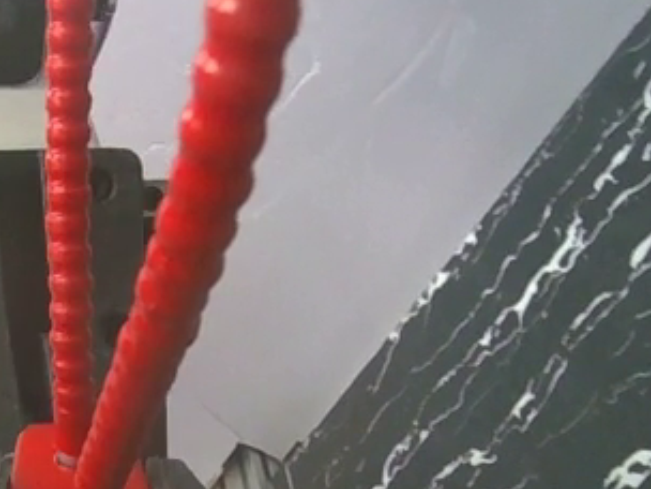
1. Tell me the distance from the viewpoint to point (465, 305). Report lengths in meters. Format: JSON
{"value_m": 0.631}
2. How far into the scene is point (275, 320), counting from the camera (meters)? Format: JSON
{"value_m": 0.741}
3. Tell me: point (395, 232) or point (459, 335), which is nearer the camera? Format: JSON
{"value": "point (459, 335)"}
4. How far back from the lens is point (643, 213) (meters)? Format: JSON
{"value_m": 0.542}
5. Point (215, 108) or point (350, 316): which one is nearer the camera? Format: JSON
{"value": "point (215, 108)"}
